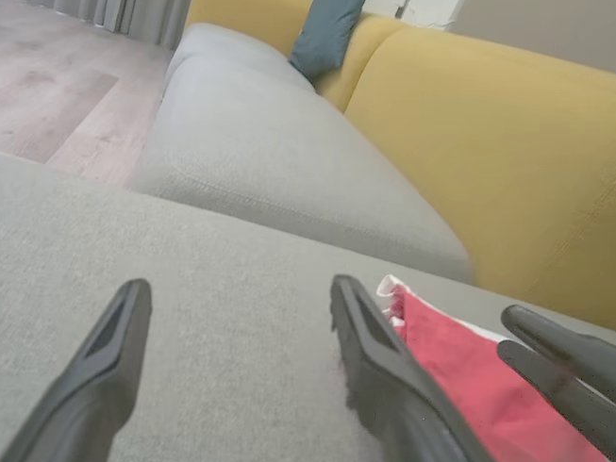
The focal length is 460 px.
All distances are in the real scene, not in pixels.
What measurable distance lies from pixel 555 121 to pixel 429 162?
31.7 cm

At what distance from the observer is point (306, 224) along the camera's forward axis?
681 millimetres

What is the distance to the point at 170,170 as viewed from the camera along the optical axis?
0.645 metres

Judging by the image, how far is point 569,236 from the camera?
2.444ft

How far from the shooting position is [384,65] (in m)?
1.522

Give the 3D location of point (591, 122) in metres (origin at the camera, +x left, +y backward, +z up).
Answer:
(-0.424, -0.761, 0.163)

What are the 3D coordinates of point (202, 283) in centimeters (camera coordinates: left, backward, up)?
(7.9, -33.8, -3.9)

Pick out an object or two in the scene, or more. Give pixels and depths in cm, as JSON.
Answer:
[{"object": "teal throw pillow", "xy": [334, 16], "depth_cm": 187.4}, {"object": "yellow backrest", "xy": [540, 166], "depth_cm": 81.3}]

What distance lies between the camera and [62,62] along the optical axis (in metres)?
2.086

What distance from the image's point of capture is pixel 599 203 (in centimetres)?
72.1

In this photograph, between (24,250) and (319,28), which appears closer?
(24,250)

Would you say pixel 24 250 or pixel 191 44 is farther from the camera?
pixel 191 44

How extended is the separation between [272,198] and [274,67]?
1.255 metres

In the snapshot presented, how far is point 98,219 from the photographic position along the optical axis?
368 millimetres

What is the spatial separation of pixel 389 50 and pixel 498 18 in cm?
40.0

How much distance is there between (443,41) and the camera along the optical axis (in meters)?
1.327

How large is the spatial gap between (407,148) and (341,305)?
3.813 ft
